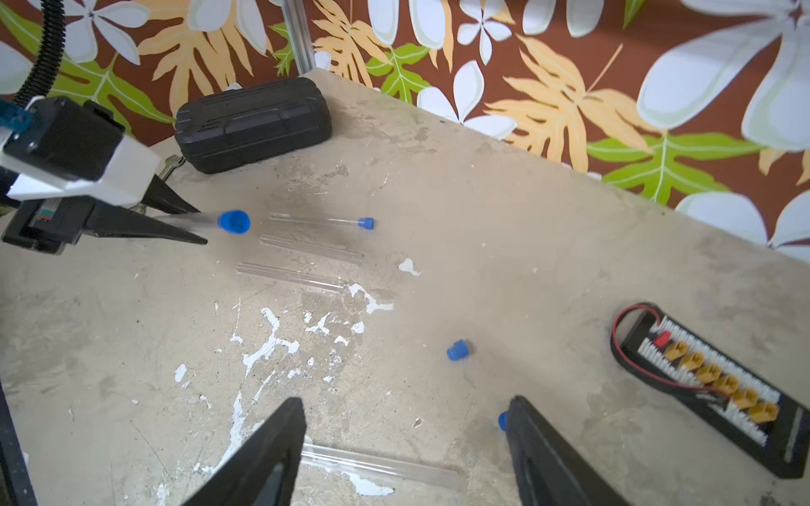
Q1. Is the capped tube near column 319, row 221 positioned to the left or right of the gripper in this frame?
A1. Left

Q2. Approach-axis distance from fingertips to the loose stopper near column 458, row 351, please.
A2. About 15.9cm

Q3. how far ahead of the gripper tips is the capped tube near column 319, row 221 along its axis
A3. About 33.5cm

Q4. How far to the side of the end effector does the loose stopper near column 458, row 351 lie?
A4. 5.5cm to the right

Q5. If the end effector travels 6cm straight along where it's pointed, does it stop short of the connector board near column 719, row 394? Return a boolean.
A5. True

Q6. Where does the connector board near column 719, row 394 sit laterally compared with the fingertips?
A6. 28.7cm to the right

